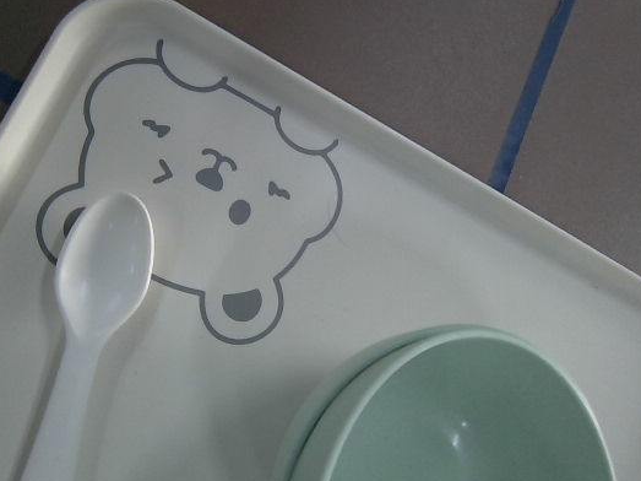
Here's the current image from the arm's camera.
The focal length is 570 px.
Please report the distance between the lens and the spot at pixel (119, 97). In inches, please. Answer in JSON.
=> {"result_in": 8.8}
In this image, which is closer: the spot at pixel (56, 32) or the spot at pixel (596, 104)? Answer in JSON.
=> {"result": "spot at pixel (56, 32)"}
What's the camera depth reading for the spot at pixel (280, 207), in inches? Answer in JSON.
=> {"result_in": 9.6}
distance camera the spot at pixel (538, 279)
In inches, please. Answer in JSON.
=> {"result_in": 11.2}
I want to know how far the spot at pixel (277, 318) is from the camera. In inches, please. Answer in JSON.
=> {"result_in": 9.4}
So how far away from us is the spot at pixel (136, 133) in this picture, in inches? Answer in JSON.
=> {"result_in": 8.8}
Estimate the real-world distance between the spot at pixel (596, 104) and the spot at pixel (538, 279). In inches, please. Answer in JSON.
=> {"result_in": 3.9}
